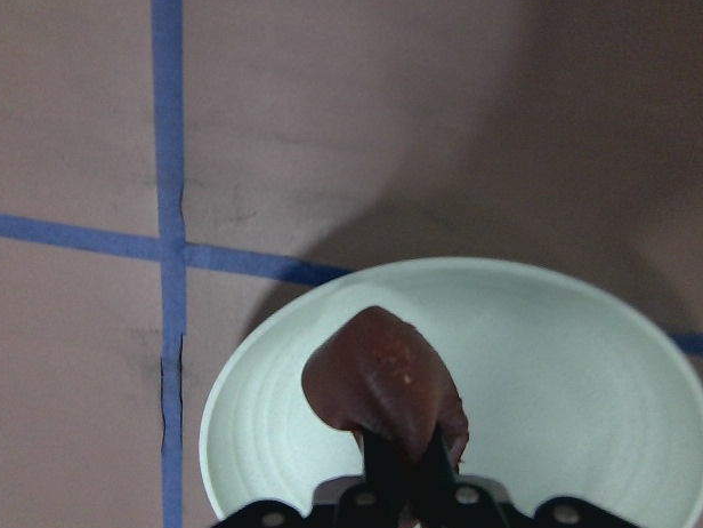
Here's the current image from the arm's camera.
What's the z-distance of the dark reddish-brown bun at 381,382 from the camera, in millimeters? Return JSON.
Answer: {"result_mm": 145}
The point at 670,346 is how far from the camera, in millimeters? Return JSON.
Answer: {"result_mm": 171}
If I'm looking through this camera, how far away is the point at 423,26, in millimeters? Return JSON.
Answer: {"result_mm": 161}
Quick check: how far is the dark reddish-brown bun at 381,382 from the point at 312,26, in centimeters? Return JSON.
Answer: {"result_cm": 11.0}
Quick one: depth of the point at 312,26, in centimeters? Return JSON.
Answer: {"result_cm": 16.4}
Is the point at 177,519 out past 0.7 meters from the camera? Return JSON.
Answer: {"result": false}
